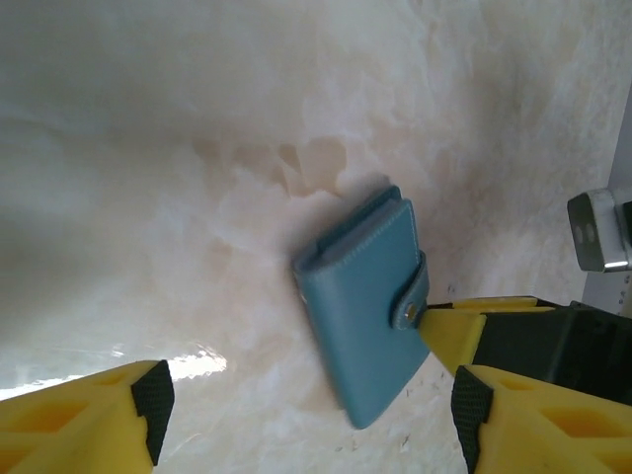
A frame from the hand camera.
What depth does the camera see pixel x=377, y=274 at, in cm? Leave out the unit. 18.1
Distance of pixel x=182, y=178 relative to pixel x=377, y=274, in cm? Leave out the unit. 9.7
Give me the direct distance from pixel x=280, y=60 to pixel x=454, y=167. Give it in cm. Leave out the unit. 14.9
From this vantage point, how far off is pixel x=454, y=167, in cm? Leave out the unit. 25.1
Along the viewing direction, how far away is pixel x=166, y=421, in cm? Leave out the unit. 9.2
What's the distance from my viewpoint to pixel x=182, y=178, in cm? Leave out the unit. 13.0
